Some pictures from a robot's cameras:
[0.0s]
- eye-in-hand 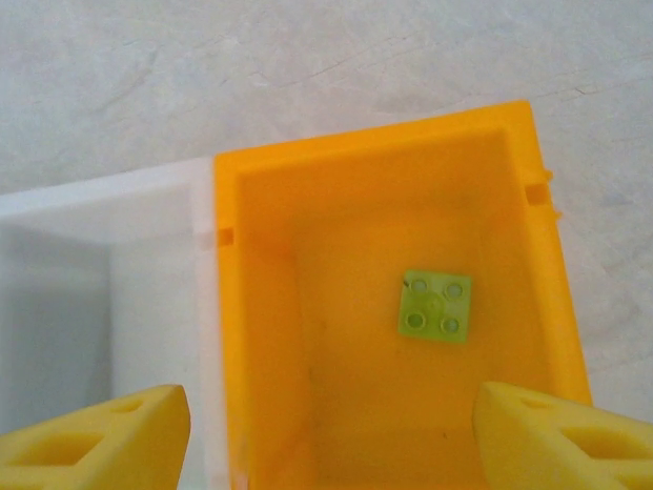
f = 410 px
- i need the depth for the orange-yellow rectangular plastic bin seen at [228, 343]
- ~15.1 centimeters
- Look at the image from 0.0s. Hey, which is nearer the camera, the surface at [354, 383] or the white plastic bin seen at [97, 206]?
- The white plastic bin seen at [97, 206]
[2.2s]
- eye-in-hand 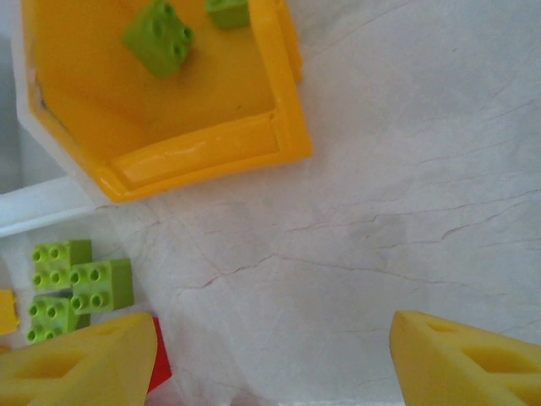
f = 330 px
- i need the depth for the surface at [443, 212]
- ~17.0 centimeters
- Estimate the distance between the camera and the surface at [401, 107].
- ~18.1 centimeters
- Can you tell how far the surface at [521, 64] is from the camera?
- ~16.5 centimeters
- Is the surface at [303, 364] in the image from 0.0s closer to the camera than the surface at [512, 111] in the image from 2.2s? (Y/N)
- N
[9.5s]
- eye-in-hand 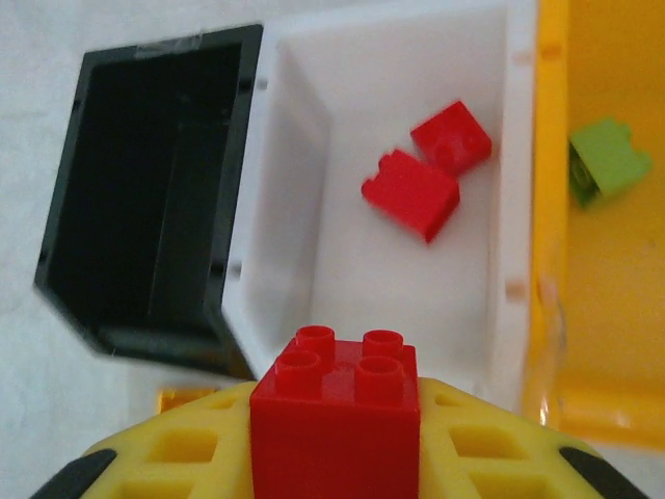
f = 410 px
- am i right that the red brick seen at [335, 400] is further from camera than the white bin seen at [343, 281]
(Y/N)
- N
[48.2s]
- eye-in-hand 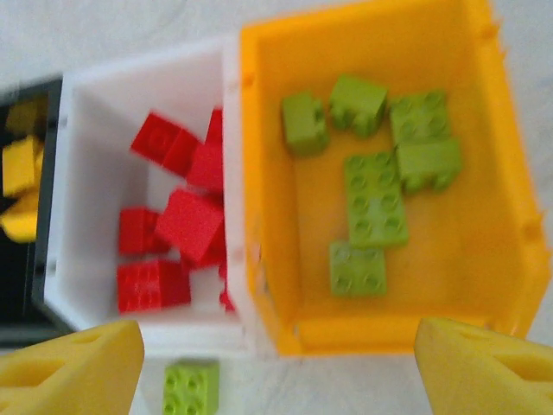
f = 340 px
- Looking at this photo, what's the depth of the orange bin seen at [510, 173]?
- ~13.6 centimeters
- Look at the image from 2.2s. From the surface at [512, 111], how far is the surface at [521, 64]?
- ~2.4 centimeters
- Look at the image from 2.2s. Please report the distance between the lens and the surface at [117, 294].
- ~20.9 centimeters
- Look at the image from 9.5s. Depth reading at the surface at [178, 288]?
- ~27.9 centimeters
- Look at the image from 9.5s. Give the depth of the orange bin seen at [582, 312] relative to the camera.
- ~19.6 centimeters
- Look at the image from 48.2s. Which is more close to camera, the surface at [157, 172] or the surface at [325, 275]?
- The surface at [325, 275]
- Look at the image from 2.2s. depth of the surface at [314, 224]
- ~19.0 centimeters
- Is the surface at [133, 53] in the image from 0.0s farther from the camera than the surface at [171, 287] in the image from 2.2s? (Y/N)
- Y
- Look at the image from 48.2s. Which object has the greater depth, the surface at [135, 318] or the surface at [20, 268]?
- The surface at [20, 268]
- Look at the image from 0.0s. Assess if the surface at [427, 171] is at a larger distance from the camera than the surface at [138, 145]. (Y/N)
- N
